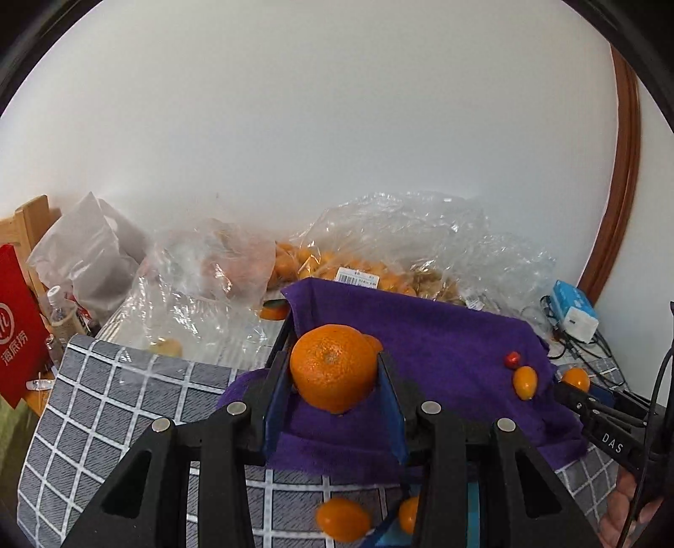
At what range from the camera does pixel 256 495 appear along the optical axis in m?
0.137

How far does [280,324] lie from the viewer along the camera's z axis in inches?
11.43

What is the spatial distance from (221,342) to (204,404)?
0.225 ft

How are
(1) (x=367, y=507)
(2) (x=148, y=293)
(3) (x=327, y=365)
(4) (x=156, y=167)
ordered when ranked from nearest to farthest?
(3) (x=327, y=365)
(1) (x=367, y=507)
(2) (x=148, y=293)
(4) (x=156, y=167)

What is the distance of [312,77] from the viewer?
291 mm

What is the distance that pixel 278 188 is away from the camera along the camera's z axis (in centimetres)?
38.6

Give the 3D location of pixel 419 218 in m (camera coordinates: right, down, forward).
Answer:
(0.111, -0.096, 0.312)

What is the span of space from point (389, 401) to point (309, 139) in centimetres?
38.1

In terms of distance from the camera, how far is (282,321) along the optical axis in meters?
0.299

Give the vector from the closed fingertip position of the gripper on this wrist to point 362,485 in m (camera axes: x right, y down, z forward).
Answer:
(0.022, 0.109, 0.023)

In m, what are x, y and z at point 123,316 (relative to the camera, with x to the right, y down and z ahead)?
(-0.226, 0.026, 0.211)

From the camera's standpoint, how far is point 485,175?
14.11 inches

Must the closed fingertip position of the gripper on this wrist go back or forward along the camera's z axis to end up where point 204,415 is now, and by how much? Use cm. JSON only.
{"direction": "forward", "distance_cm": 5.0}

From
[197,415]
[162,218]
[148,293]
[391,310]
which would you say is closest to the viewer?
[197,415]

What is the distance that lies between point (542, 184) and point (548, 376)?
14.74 inches

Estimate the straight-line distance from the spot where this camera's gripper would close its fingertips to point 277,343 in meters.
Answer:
0.107

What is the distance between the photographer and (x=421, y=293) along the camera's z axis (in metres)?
0.353

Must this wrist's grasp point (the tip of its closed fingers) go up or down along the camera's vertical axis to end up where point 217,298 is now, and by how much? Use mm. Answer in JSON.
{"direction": "up", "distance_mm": 29}

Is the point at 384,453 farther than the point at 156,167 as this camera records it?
No

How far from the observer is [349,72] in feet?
0.937

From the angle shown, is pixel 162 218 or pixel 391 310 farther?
pixel 162 218

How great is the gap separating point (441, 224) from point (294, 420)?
27.4 cm

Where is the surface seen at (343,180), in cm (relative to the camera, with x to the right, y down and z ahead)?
(1.5, -17.6, 37.9)

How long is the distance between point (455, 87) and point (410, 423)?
1.514 feet

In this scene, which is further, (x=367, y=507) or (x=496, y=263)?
(x=496, y=263)

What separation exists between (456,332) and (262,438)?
0.299 meters

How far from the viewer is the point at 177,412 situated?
0.175 metres
